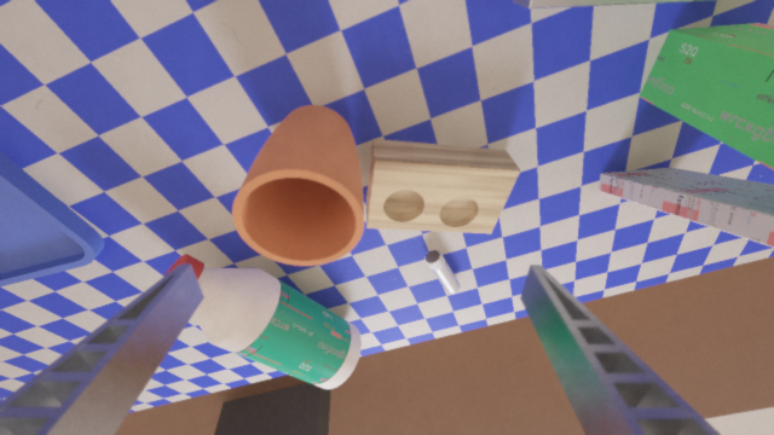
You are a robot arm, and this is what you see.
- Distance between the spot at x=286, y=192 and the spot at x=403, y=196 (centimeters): 7.5
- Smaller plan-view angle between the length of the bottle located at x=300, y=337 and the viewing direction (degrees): 32
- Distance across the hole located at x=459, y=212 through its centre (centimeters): 2.6
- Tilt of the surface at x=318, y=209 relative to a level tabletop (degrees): 86
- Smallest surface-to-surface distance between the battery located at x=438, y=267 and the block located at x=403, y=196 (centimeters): 4.2
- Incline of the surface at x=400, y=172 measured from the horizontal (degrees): 0
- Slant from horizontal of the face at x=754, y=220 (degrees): 90
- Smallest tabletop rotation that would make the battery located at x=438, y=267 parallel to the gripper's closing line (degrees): 62
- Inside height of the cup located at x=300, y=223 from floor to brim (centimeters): 7.4
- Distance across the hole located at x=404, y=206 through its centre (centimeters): 2.7
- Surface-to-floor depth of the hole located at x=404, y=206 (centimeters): 0.9
